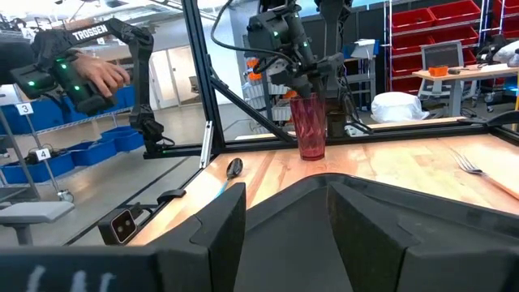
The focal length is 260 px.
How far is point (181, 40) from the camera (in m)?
4.806
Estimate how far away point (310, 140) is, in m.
0.638
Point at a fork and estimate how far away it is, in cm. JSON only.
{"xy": [465, 165], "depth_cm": 50.3}
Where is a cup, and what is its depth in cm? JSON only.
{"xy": [306, 108], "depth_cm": 60.5}
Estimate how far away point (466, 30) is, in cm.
344.6
